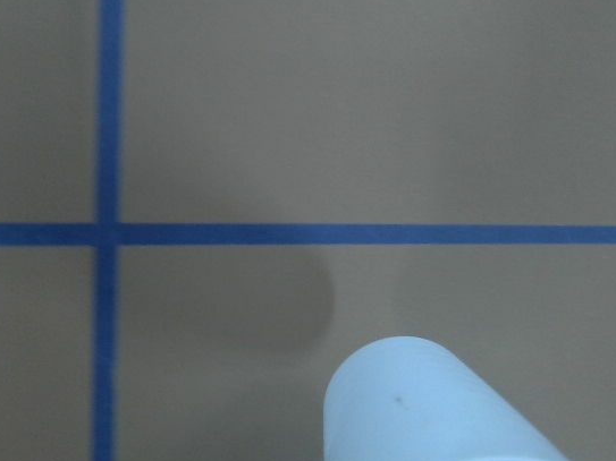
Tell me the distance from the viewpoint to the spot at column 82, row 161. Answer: 22.3 cm
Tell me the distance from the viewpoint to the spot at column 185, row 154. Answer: 23.3 cm
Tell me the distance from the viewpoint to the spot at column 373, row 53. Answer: 25.1 cm
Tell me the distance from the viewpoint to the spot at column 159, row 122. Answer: 23.0 cm
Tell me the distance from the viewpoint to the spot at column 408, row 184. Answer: 26.1 cm
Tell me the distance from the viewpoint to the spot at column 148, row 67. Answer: 22.7 cm
